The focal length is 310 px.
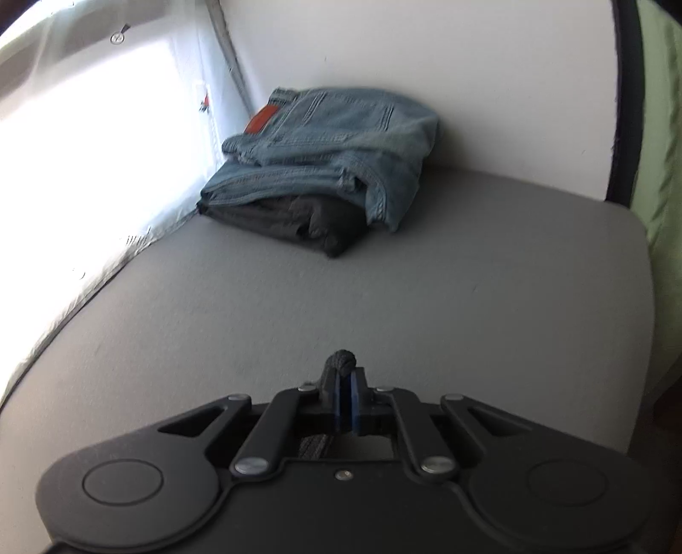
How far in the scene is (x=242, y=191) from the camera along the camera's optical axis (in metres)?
0.407

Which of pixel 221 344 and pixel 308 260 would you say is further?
pixel 308 260

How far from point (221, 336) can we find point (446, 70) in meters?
0.451

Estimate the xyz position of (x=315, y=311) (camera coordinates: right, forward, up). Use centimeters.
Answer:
(-3.0, 30.1, -1.5)

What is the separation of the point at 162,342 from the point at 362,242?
0.856ft

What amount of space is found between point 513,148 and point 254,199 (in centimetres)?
37.5

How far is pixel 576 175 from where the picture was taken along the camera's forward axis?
1.102 feet

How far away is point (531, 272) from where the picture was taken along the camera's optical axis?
272 millimetres

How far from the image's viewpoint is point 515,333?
232 millimetres

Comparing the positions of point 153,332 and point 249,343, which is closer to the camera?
point 249,343

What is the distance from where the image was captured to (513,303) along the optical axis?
0.253m

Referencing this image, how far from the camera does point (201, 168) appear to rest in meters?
0.563

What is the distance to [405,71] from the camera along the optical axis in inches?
15.14

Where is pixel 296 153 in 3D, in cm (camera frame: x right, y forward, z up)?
(-6.2, 36.0, 17.5)

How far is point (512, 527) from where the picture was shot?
36 millimetres

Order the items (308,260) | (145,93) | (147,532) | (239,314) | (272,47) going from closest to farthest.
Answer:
1. (147,532)
2. (239,314)
3. (308,260)
4. (145,93)
5. (272,47)

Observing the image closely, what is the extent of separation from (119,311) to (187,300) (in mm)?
144

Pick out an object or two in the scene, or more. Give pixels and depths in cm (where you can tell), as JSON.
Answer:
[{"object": "dark knit fabric", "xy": [339, 362]}, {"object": "dark folded garment", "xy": [290, 222], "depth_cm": 38.2}]
